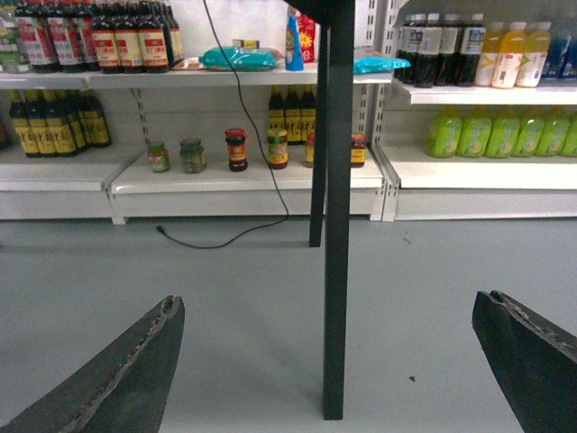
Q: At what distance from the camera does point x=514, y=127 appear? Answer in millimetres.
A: Point x=514, y=127 sits about 1265 millimetres away.
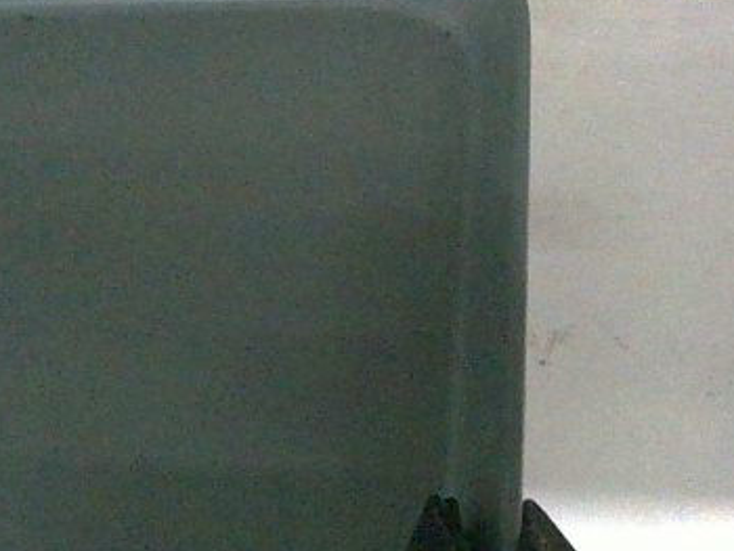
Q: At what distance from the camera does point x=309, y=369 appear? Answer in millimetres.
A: Point x=309, y=369 sits about 122 millimetres away.
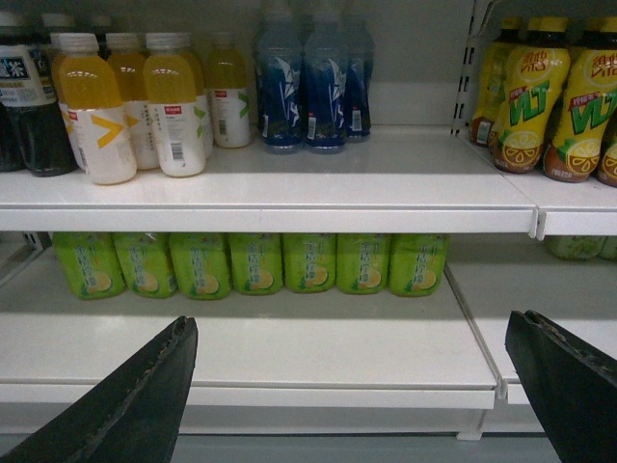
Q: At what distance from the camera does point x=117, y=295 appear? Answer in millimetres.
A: Point x=117, y=295 sits about 723 millimetres away.
